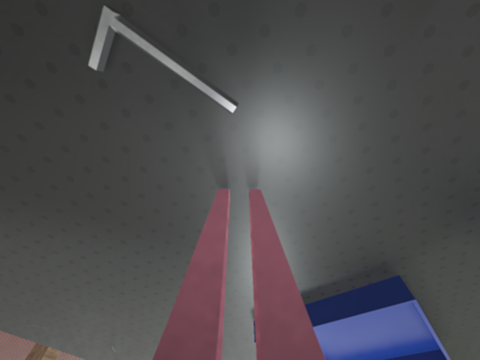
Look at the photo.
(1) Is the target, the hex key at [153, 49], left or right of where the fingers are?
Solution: Left.
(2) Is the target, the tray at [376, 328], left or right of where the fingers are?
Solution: Right.
